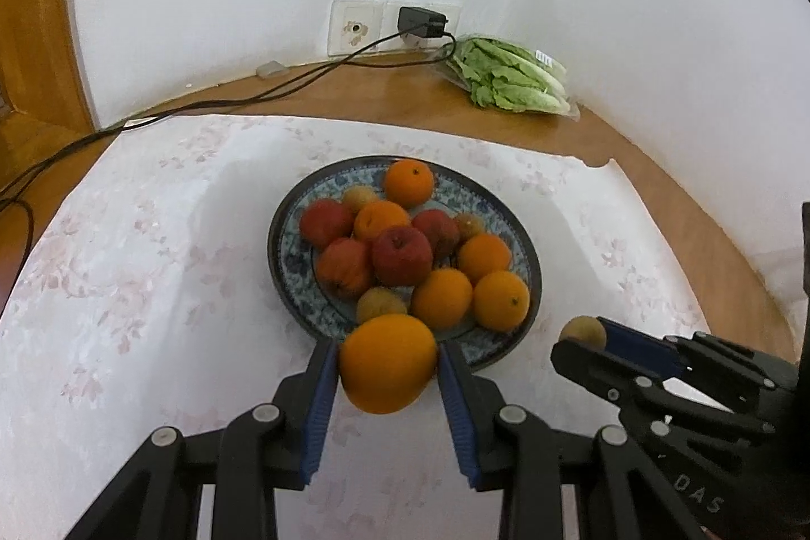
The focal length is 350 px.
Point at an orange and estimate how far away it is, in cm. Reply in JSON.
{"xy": [388, 358], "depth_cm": 10.7}
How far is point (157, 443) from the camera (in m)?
0.062
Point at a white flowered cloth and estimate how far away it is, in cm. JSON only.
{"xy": [144, 315], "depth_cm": 16.9}
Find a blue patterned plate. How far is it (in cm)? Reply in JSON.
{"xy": [319, 312], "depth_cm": 18.4}
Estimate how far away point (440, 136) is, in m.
0.344
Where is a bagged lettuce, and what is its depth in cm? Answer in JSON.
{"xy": [504, 75], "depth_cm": 41.2}
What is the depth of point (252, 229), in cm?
22.3
